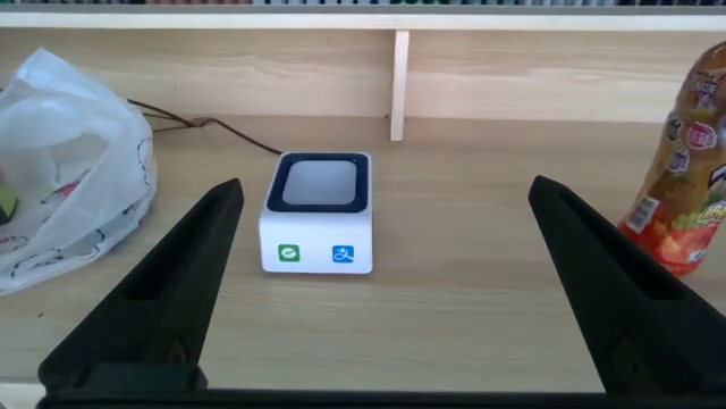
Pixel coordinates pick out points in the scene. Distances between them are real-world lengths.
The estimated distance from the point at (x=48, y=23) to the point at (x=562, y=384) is 0.71 meters.
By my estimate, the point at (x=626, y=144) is 0.52 meters from the camera.
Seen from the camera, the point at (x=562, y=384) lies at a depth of 0.24 meters.
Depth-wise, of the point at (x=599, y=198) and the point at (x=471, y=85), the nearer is the point at (x=599, y=198).
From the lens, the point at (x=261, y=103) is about 0.63 meters away.
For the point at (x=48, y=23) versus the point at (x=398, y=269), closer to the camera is the point at (x=398, y=269).
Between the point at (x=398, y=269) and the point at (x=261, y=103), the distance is 0.43 meters.
